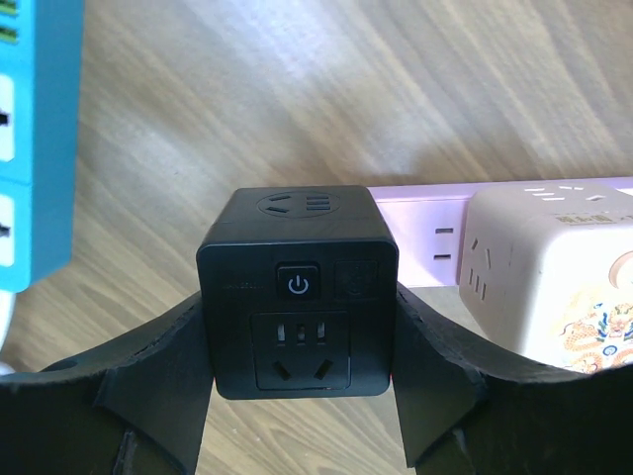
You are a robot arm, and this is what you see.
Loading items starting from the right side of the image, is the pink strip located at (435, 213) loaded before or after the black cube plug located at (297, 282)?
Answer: before
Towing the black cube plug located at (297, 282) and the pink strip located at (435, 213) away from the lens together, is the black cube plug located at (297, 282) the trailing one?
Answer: yes
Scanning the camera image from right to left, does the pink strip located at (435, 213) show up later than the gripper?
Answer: no
